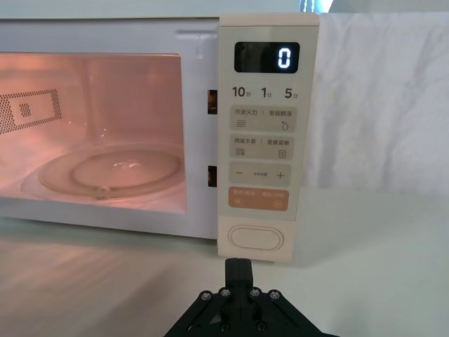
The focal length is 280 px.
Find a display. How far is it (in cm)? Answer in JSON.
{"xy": [276, 57], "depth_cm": 22.6}
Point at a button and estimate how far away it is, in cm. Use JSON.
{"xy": [243, 236], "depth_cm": 29.4}
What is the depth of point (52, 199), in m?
0.347
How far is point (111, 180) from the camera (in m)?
0.399
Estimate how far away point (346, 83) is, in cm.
52.3
